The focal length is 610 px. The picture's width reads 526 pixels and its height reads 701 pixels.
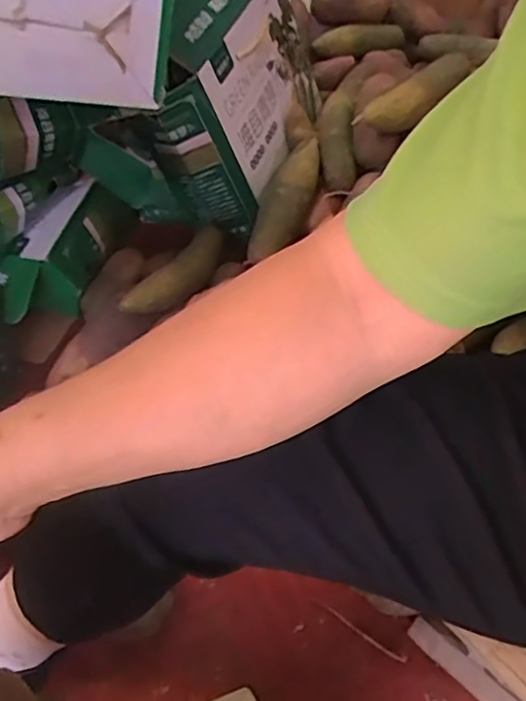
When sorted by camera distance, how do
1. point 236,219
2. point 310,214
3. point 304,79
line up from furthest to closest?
point 304,79, point 236,219, point 310,214

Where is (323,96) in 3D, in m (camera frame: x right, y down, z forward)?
(0.111, -0.458, 1.140)

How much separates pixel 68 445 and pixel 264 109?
79.4 centimetres

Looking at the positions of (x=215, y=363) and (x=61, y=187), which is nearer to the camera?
(x=215, y=363)

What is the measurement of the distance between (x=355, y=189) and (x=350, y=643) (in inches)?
23.38

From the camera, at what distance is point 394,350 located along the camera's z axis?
290 millimetres

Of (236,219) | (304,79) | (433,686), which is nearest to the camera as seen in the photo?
(433,686)

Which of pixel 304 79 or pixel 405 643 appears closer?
pixel 405 643

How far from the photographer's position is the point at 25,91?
2.084 ft

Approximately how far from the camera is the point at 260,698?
0.590m

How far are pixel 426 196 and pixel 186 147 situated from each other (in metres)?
0.663

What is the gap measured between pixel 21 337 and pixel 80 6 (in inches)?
17.44

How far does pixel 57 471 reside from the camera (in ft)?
0.905

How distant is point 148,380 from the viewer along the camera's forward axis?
279mm

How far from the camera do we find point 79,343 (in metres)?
0.847

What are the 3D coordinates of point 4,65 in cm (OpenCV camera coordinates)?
(-24.2, -26.7, 60.6)

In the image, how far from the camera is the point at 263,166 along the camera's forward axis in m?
0.930

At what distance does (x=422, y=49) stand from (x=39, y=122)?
2.874 ft

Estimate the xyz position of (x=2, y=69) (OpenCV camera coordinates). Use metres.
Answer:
(-0.244, -0.263, 0.607)

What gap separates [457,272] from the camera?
0.836 ft

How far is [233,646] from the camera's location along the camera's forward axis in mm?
618

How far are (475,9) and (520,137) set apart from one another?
130.1 cm
